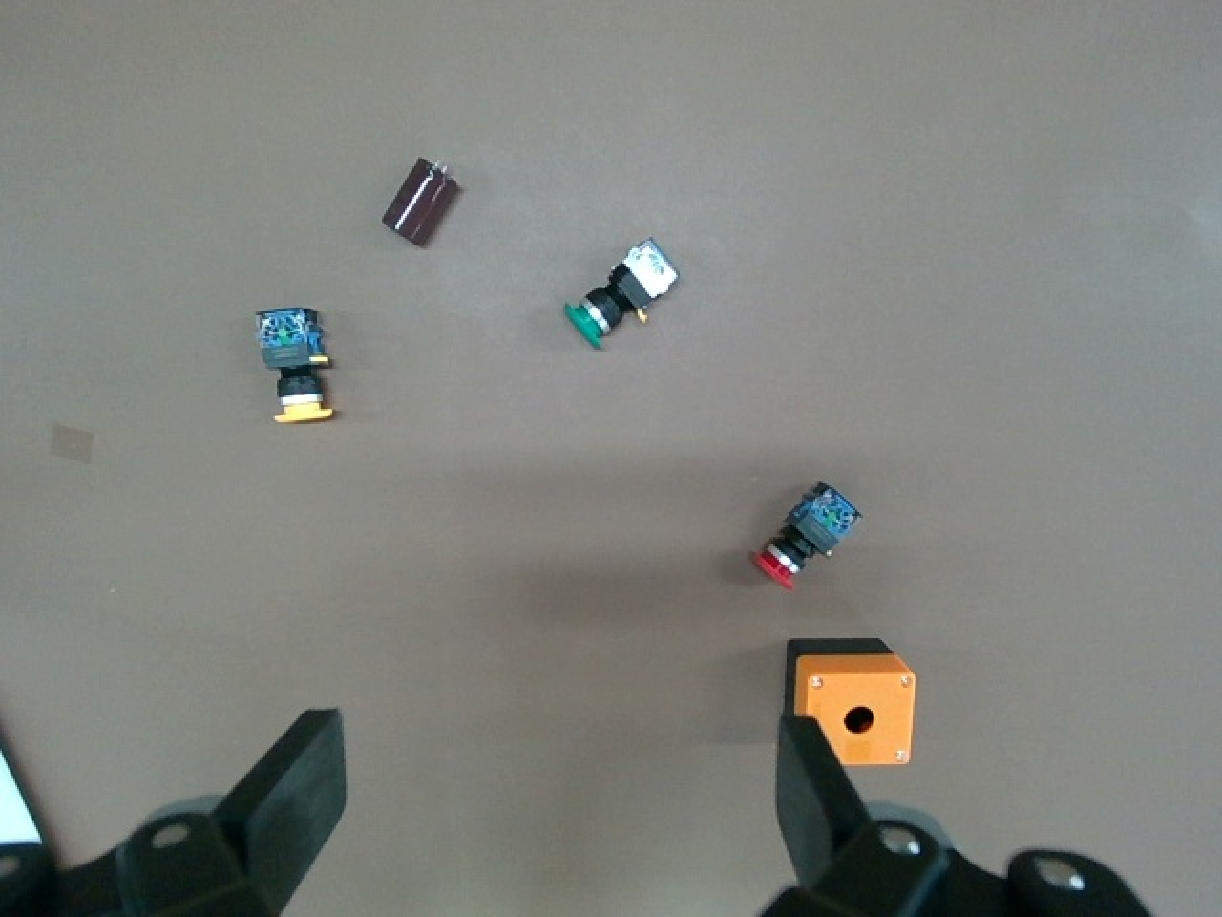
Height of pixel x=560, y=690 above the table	0.0cm
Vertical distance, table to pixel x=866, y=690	5.9cm
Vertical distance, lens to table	54.6cm
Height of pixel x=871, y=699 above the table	5.9cm
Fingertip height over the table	39.5cm
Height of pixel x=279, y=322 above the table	2.6cm
